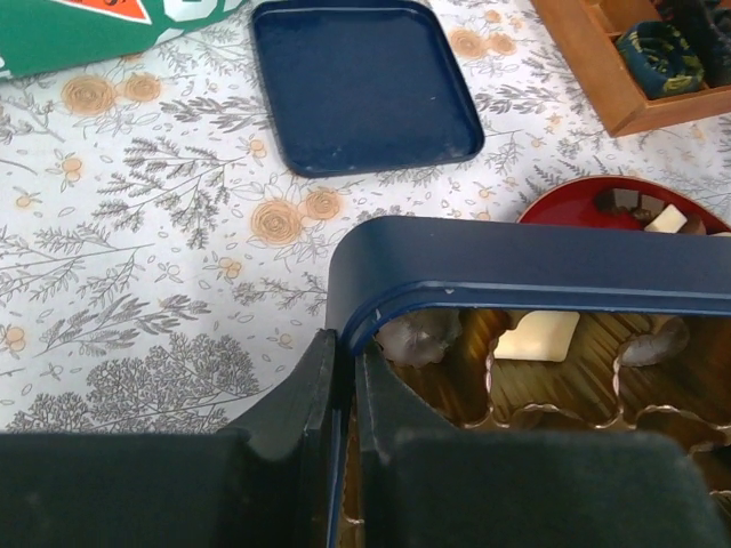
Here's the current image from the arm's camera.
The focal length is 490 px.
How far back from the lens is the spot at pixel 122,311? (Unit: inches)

Roughly 13.0 in from the viewpoint.

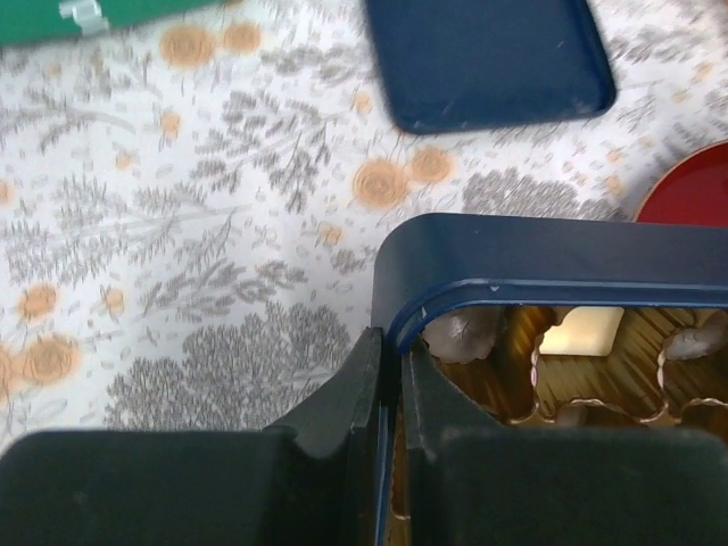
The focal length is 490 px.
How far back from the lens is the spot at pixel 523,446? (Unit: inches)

Roughly 1.3 in from the viewpoint.

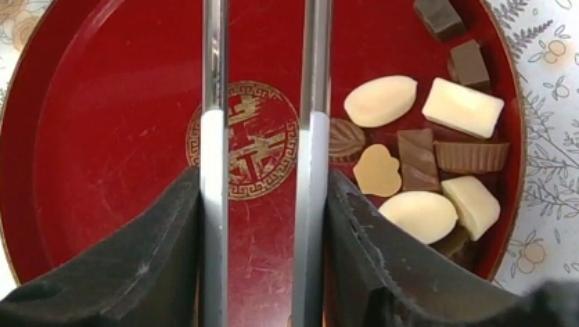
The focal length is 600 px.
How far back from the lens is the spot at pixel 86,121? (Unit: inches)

Roughly 14.8 in from the viewpoint.

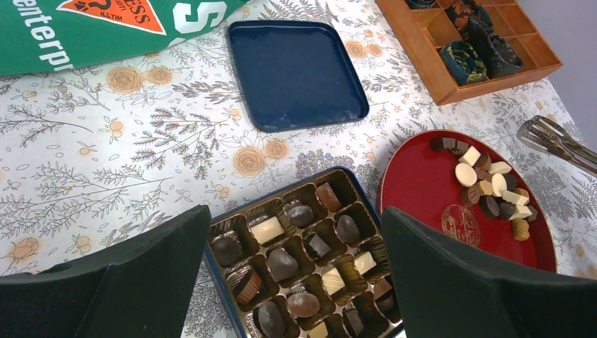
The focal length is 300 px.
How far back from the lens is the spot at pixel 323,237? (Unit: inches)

Roughly 13.4 in from the viewpoint.

